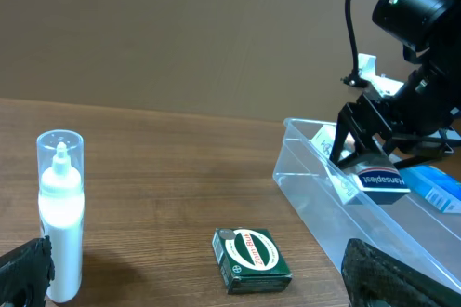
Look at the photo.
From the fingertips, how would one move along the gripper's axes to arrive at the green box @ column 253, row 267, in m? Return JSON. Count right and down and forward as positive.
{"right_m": 0.051, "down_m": 0.157, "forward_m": 0.136}
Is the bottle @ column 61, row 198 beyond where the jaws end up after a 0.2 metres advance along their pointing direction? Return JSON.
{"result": false}
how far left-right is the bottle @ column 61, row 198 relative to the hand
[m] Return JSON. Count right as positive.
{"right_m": -0.091}
